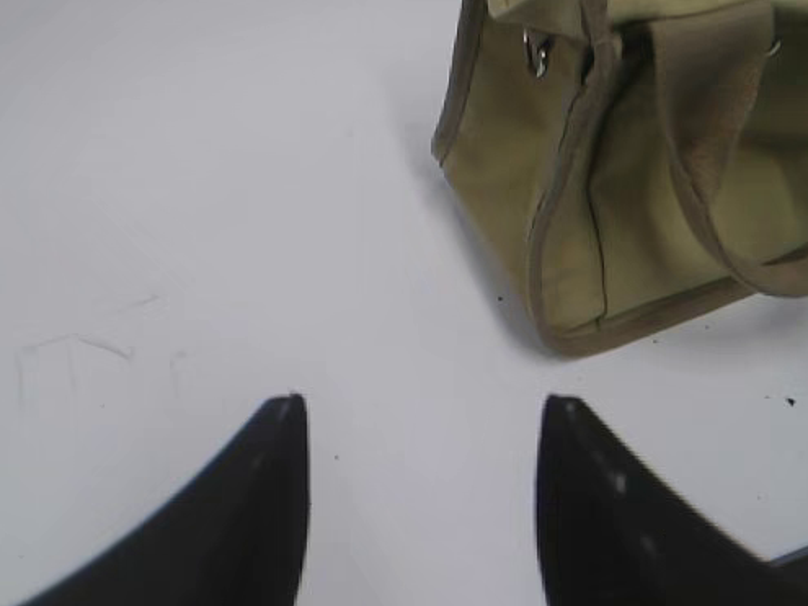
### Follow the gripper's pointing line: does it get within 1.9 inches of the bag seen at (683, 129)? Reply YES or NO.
NO.

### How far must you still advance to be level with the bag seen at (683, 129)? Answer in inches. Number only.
8.1

